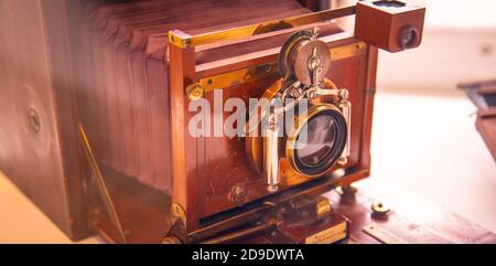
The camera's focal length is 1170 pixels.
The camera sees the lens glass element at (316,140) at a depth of 0.749 m.
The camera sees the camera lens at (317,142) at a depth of 0.752 m.
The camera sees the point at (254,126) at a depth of 0.720 m.
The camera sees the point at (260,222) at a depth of 0.767 m.
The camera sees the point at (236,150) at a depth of 0.738 m.
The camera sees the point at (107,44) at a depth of 0.771 m.
